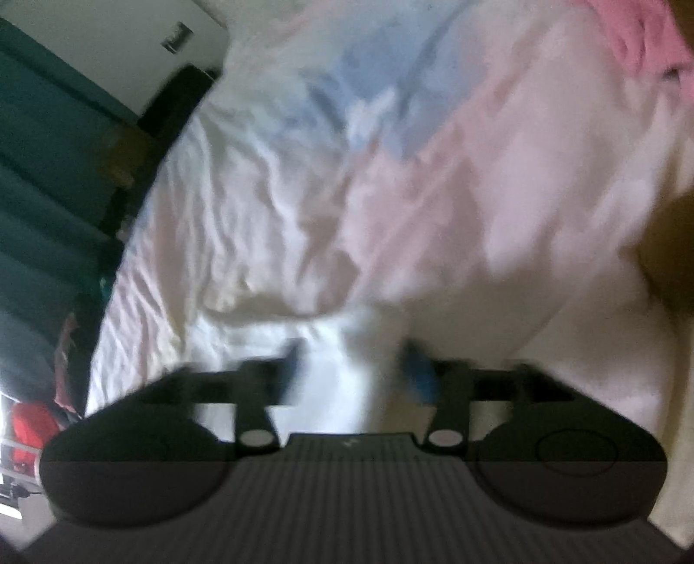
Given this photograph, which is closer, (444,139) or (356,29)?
(444,139)

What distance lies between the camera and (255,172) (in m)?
0.34

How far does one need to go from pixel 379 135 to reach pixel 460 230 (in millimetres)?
121

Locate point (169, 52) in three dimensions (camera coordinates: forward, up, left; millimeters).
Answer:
(998, 996, 814)

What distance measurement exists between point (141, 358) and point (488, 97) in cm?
46.9

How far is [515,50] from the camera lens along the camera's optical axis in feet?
0.62

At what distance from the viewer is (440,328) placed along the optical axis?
0.16 meters

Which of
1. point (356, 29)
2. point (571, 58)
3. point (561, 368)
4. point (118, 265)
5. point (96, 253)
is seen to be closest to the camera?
point (561, 368)

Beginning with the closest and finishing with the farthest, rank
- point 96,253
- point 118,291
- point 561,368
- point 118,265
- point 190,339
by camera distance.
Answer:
1. point 561,368
2. point 190,339
3. point 118,291
4. point 118,265
5. point 96,253

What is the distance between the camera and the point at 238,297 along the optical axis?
26.9cm

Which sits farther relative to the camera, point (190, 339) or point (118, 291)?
point (118, 291)

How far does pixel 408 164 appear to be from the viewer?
0.705 feet

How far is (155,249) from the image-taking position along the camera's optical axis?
416 millimetres

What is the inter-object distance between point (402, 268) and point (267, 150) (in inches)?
9.79

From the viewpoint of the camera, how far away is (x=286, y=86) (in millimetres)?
405

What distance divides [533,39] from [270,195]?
0.935 ft

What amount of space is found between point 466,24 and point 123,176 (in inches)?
61.17

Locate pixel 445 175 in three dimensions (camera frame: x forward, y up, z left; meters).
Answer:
(0.193, 0.065, -0.058)

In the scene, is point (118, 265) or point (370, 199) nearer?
point (370, 199)

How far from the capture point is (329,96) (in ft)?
1.05

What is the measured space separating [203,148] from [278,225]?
336 millimetres

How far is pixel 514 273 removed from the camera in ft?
0.48

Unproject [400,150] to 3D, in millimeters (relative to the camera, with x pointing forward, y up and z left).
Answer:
(225, 93, -34)
